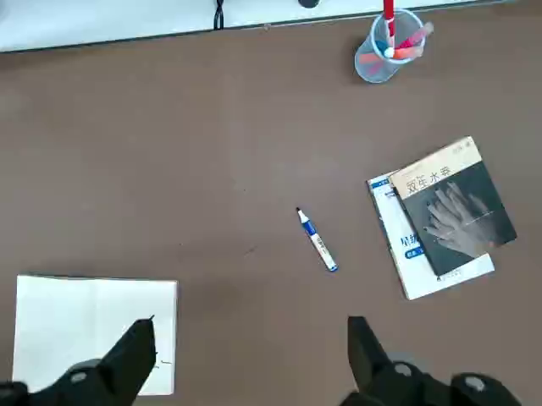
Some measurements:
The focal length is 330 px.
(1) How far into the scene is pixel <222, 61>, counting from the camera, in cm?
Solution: 61.7
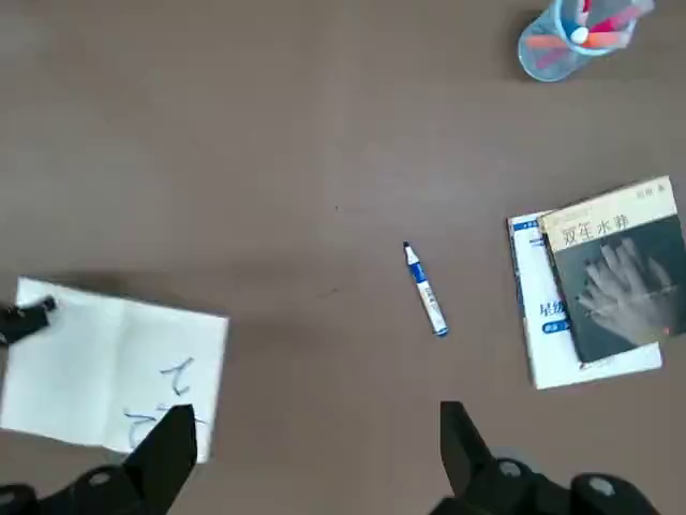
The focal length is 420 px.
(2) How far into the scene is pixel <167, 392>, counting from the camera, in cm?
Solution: 57.5
